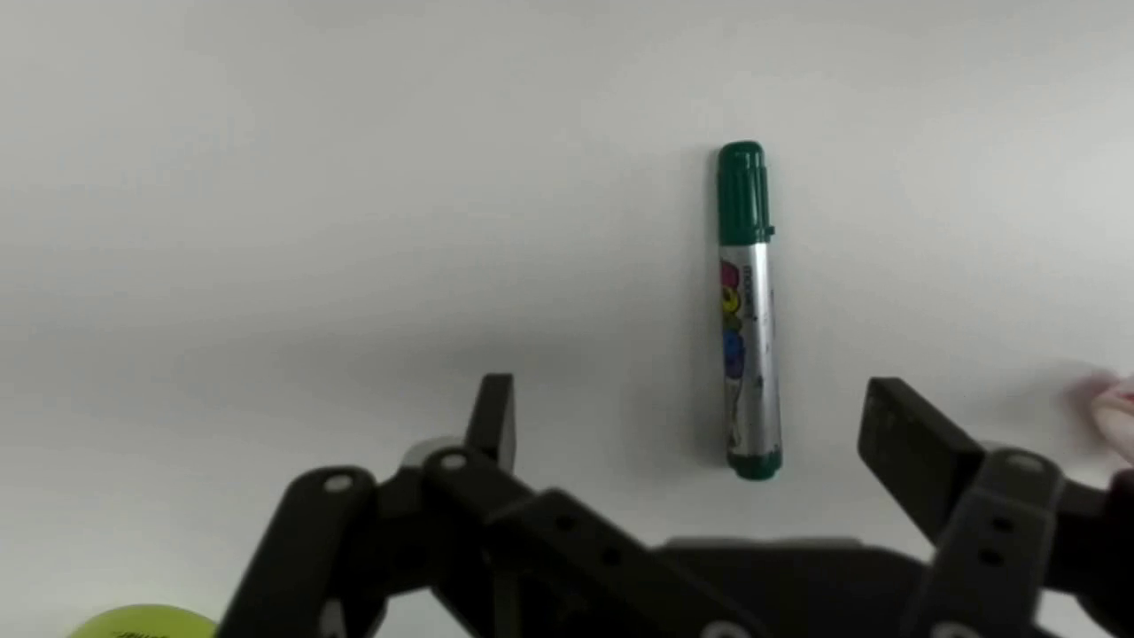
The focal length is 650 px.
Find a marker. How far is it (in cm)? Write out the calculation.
Position in the image: (749, 337)
Edges: (741, 142), (757, 480)
Apparent size = sqrt((757 - 741)^2 + (480 - 142)^2) = 338 px
Real size: about 11.6 cm
Distance = focal length * real size / apparent size = 650 * 11.6 / 338 = 22.3 cm
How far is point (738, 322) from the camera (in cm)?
22.1
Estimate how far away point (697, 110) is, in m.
0.213
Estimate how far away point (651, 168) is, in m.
0.217
